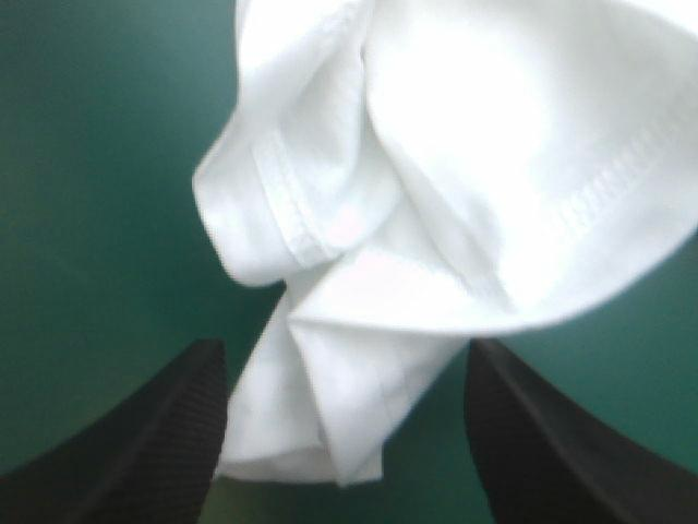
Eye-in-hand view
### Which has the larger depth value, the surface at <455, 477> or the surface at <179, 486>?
the surface at <455, 477>

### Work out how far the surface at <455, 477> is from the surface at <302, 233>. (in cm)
8.0 cm

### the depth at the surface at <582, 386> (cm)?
14.7 cm

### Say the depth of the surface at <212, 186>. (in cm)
12.9 cm

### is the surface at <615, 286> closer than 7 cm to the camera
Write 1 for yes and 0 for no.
0

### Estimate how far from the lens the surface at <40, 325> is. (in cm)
14.4 cm

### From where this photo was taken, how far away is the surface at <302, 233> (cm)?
12.6 cm

